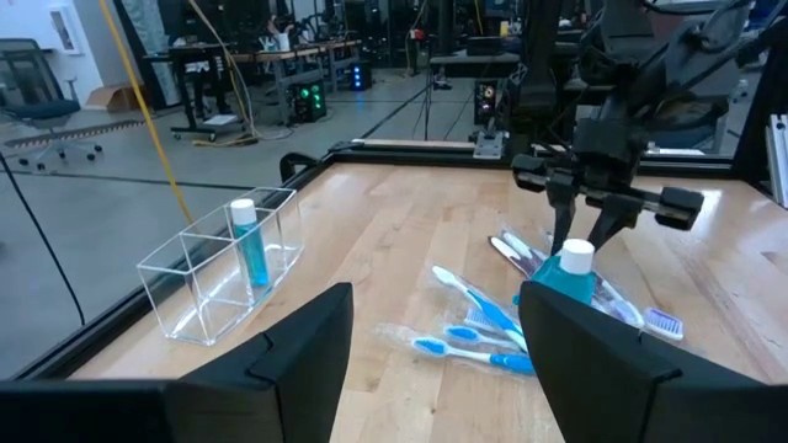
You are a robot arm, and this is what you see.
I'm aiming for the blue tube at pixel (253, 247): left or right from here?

left

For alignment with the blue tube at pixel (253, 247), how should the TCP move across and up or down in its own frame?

left by 6.3 in, down by 4.2 in

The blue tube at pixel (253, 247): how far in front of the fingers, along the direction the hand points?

about 11.1 in

